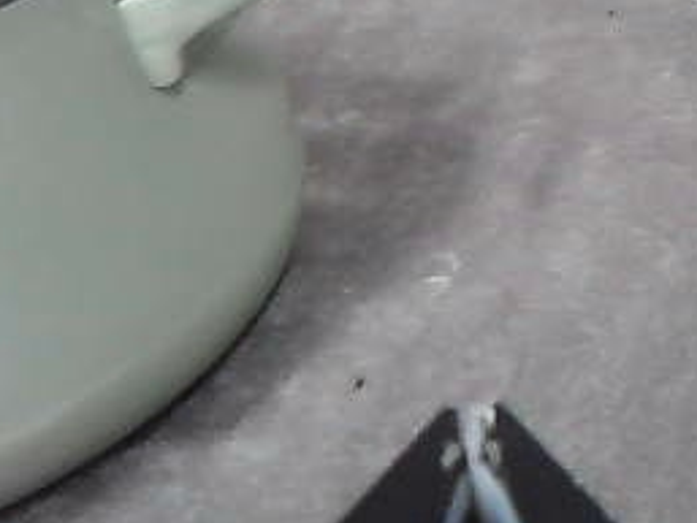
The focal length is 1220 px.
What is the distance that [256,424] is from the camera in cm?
34.8

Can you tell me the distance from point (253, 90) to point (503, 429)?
0.776 ft

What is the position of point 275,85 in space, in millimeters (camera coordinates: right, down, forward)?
(-22, -54, 374)

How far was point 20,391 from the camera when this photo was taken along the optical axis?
30.4cm

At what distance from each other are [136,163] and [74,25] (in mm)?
38

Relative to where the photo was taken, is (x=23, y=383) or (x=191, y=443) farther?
(x=191, y=443)

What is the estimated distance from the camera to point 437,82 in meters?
0.50

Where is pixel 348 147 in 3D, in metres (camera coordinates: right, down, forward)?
(0.000, -0.044, 0.471)

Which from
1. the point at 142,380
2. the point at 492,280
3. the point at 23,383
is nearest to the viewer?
the point at 23,383

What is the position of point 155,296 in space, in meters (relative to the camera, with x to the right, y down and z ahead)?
(-0.049, 0.009, 0.321)

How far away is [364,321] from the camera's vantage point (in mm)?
375

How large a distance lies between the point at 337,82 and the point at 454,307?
0.595ft

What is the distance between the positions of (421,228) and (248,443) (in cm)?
10.4

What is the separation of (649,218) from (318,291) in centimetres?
10.8

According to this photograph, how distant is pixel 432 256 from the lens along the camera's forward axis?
1.292ft

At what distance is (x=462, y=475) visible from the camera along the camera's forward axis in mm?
112

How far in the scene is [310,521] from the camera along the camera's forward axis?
0.31 metres

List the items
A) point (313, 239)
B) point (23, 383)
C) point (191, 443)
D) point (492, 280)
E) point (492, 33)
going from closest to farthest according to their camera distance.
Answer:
point (23, 383), point (191, 443), point (492, 280), point (313, 239), point (492, 33)

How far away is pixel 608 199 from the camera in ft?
1.29

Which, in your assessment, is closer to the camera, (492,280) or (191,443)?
(191,443)

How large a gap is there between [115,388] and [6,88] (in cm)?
8.2

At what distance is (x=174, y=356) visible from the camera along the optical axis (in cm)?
33.1
